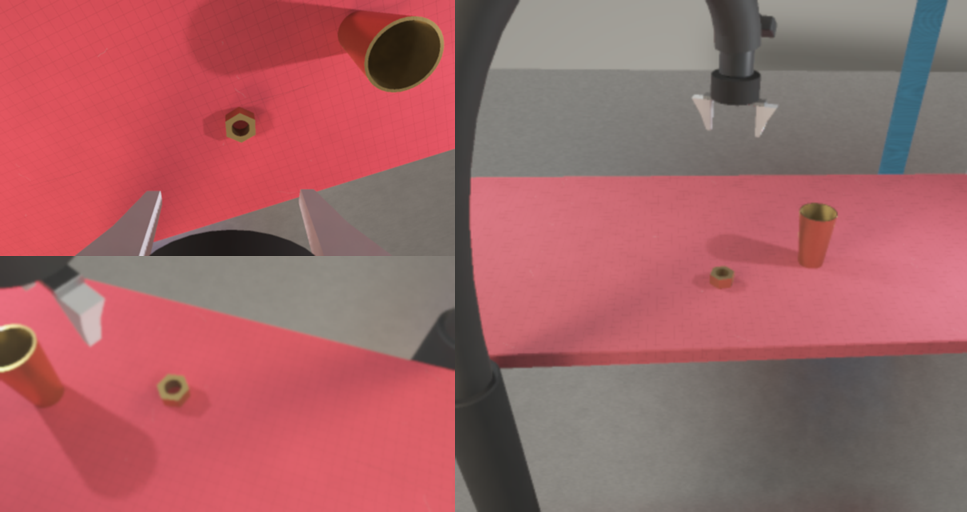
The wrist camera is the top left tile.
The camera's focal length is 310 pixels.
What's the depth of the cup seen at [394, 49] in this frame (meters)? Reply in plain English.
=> The z-distance from the camera to the cup seen at [394, 49] is 0.327 meters.
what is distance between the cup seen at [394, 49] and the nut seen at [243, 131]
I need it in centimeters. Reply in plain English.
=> As the crow flies, the cup seen at [394, 49] to the nut seen at [243, 131] is 20.0 centimeters.
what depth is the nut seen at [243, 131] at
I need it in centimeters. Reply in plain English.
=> The depth of the nut seen at [243, 131] is 41.7 centimeters.
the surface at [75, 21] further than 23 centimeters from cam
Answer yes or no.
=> yes
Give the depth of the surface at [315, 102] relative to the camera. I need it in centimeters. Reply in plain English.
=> The surface at [315, 102] sits 40.7 centimeters from the camera.
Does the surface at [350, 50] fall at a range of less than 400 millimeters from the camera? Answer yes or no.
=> yes
